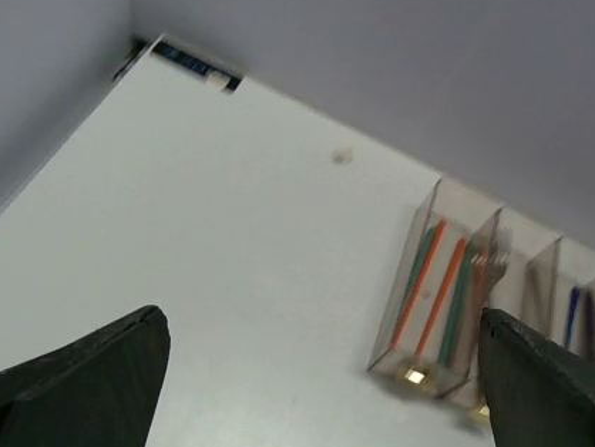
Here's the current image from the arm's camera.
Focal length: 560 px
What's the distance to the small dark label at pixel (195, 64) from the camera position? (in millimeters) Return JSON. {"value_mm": 706}
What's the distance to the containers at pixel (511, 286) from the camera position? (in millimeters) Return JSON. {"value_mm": 642}
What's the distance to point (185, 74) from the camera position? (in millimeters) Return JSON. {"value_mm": 695}
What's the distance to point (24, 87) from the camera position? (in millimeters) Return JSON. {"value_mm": 569}
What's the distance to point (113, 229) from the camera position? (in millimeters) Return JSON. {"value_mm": 562}
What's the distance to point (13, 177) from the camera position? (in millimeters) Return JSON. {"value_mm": 580}
